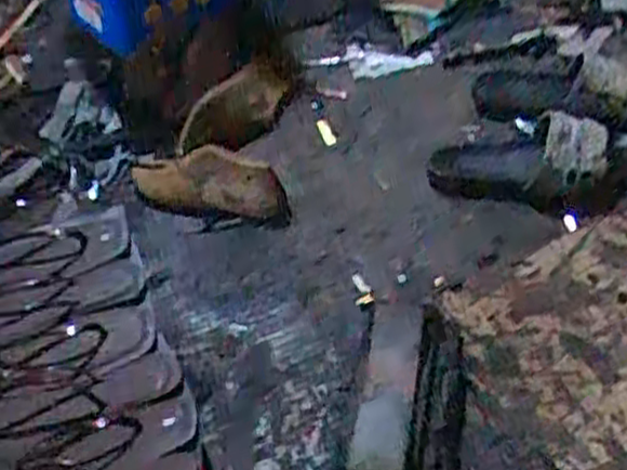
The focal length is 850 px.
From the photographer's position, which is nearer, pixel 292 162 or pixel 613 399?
pixel 613 399

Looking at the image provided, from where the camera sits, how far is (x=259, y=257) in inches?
42.11

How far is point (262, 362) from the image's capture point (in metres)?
0.950

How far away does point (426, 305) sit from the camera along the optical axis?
934mm

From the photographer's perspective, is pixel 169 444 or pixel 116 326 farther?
pixel 116 326

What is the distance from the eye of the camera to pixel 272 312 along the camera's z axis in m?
1.012

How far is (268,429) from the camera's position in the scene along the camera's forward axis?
0.869 metres

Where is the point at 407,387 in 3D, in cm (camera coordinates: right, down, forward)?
(9.2, 15.0, 83.2)

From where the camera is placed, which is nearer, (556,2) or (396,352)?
(396,352)

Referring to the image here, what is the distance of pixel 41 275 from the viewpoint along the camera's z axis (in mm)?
991

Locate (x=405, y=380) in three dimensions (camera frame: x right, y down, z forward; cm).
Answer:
(9.1, 14.4, 83.6)

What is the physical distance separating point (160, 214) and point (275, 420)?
0.361 meters

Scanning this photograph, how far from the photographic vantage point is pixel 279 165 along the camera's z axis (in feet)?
4.154

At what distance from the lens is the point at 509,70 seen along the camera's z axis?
4.295 feet

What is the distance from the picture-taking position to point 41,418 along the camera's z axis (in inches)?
33.68

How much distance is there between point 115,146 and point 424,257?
0.470m

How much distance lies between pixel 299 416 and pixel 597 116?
548 mm

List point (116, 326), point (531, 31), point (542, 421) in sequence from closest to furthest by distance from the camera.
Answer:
point (542, 421)
point (116, 326)
point (531, 31)

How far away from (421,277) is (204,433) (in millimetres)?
322

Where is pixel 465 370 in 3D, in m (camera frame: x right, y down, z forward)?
(0.155, 0.139, 0.864)

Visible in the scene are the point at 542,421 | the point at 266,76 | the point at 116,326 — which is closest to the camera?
the point at 542,421

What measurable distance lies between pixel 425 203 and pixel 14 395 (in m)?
0.535

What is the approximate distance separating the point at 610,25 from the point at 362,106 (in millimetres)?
389
